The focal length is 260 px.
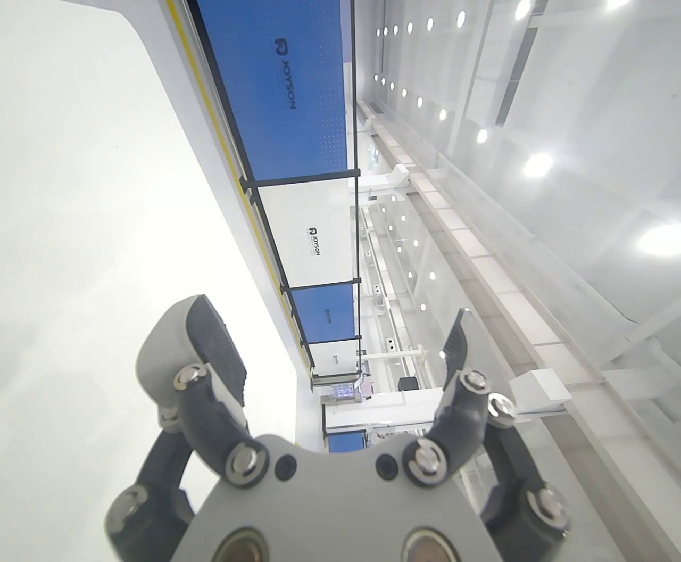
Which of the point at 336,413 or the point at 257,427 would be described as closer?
the point at 257,427

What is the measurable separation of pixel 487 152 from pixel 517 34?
154.2 centimetres

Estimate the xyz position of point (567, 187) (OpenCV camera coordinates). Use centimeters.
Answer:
(297.7, -143.0, 303.3)

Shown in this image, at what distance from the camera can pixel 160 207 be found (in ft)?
0.97

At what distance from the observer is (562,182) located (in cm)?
308.2

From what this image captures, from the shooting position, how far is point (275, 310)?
2.93m

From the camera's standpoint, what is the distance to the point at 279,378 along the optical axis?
2.431ft

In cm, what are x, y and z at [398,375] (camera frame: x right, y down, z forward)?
(131.6, 170.2, 513.4)

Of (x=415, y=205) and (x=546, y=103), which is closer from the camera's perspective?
(x=546, y=103)

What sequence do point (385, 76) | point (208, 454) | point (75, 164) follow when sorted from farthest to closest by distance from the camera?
point (385, 76) > point (75, 164) > point (208, 454)

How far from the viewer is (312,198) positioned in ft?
7.62

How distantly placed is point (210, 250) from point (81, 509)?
1.102 feet

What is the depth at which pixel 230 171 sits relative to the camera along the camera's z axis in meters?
2.00

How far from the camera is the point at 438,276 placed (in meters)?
5.21

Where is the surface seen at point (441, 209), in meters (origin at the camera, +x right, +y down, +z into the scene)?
(2.237, -1.880, 5.103)

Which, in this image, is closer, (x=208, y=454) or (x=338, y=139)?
(x=208, y=454)

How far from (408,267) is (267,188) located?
461.6 centimetres

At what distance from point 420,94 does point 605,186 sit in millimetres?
5023

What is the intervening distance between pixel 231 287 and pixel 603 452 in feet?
13.69

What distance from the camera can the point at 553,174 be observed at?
10.461ft

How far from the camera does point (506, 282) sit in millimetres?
3966

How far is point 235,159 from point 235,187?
237 millimetres

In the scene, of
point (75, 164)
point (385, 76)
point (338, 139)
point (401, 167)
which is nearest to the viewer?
point (75, 164)
